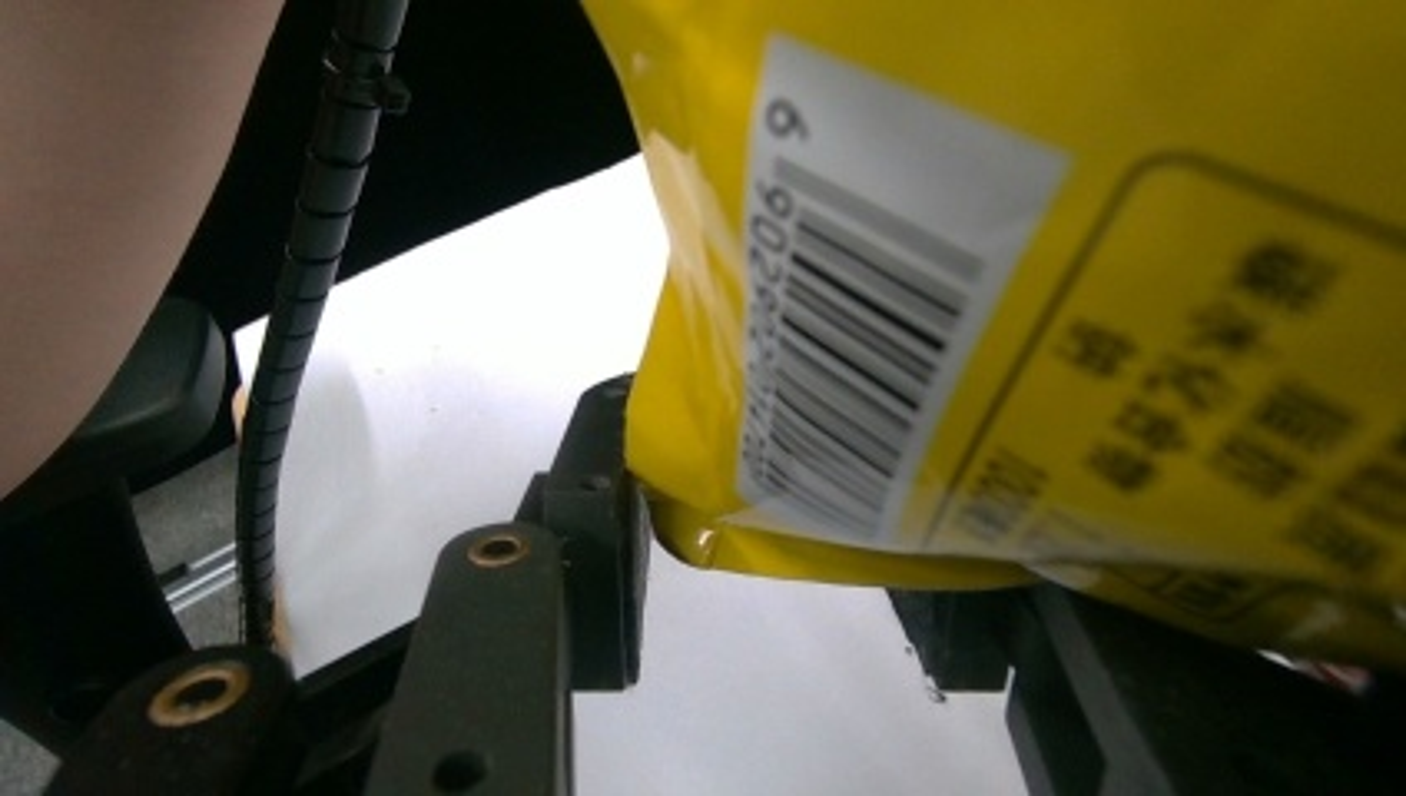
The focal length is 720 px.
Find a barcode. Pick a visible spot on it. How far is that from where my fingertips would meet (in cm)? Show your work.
Where the fingertips would meet: pixel (758, 452), depth ≈ 11.2 cm
Barcode: pixel (870, 296), depth ≈ 5.0 cm
Forward = object depth - fingertip depth = 5.0 - 11.2 = -6.2 cm
Right of the fingertips ≈ 0.3 cm
Down from the fingertips ≈ -1.5 cm
Distance = sqrt(forward^2 + right^2 + down^2) = sqrt((-6.2)^2 + 0.3^2 + (-1.5)^2) = 6.4 cm
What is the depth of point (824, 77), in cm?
4.3
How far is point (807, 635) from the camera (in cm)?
20.1
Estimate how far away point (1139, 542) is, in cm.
6.3
